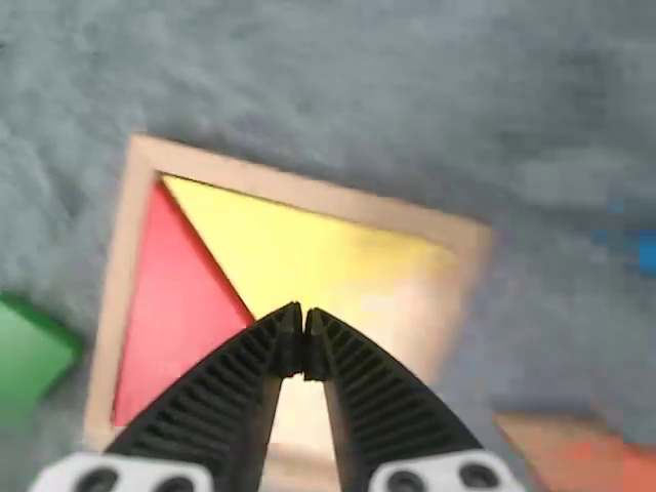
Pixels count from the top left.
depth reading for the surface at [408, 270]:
6.4 in.
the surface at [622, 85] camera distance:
5.9 in.
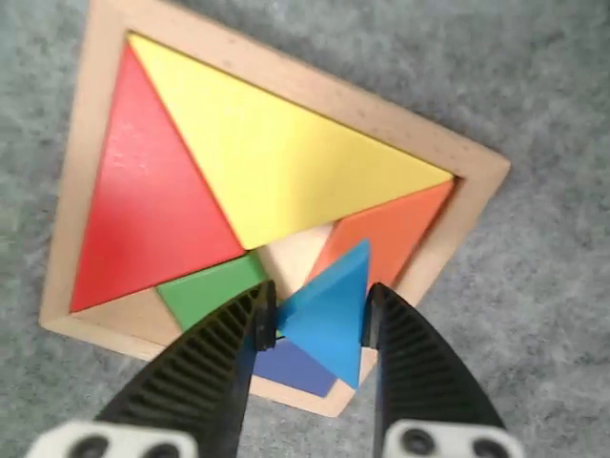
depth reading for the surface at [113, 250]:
5.9 in.
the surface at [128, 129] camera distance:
5.1 in.
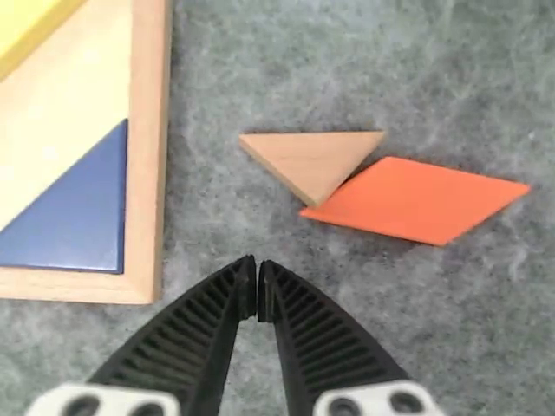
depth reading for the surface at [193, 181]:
5.3 in.
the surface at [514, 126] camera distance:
5.3 in.
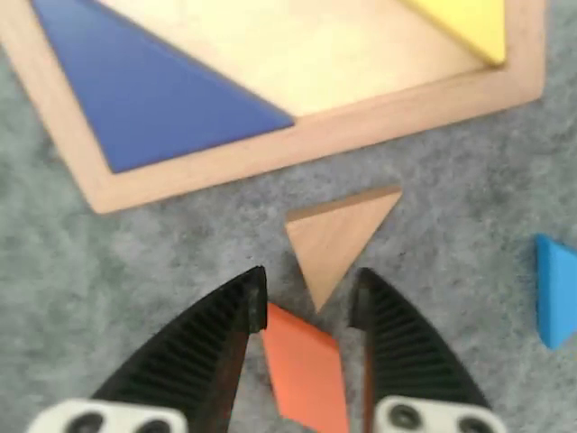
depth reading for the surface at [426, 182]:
5.2 in.
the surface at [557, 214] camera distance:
5.6 in.
